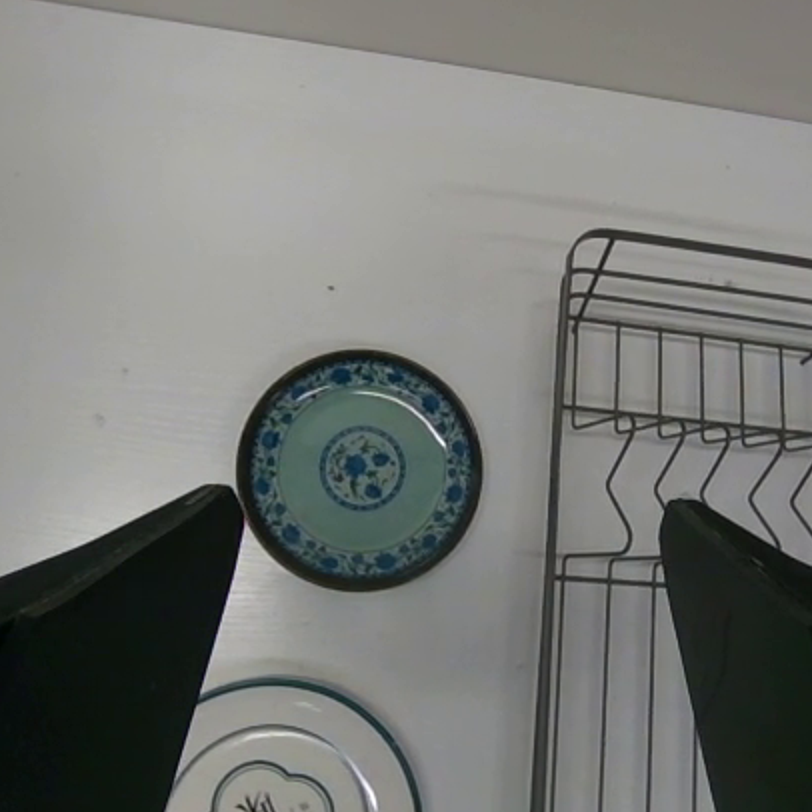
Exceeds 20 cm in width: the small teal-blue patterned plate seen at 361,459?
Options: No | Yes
No
